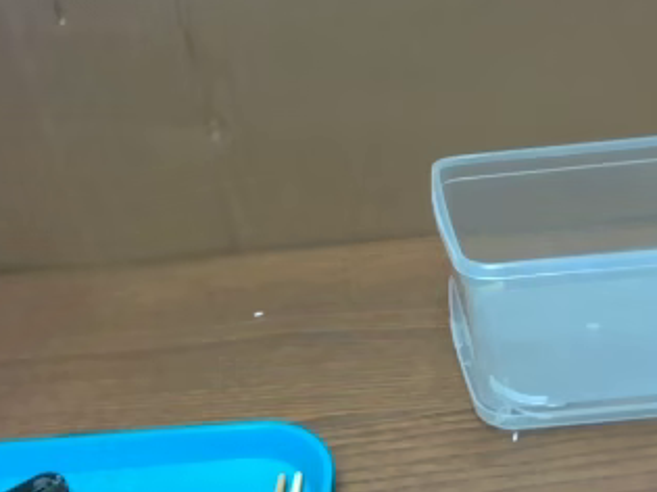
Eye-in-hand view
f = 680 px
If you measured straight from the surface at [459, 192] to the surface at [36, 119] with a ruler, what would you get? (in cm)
About 37.6 centimeters, straight-line.
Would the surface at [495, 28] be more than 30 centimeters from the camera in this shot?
yes
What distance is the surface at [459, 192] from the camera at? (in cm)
Looks like 47.4 centimeters.
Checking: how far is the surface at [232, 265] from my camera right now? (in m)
The surface at [232, 265] sits about 0.635 meters away.
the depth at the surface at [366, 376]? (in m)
0.441 meters or so.
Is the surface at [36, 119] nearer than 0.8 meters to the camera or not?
yes
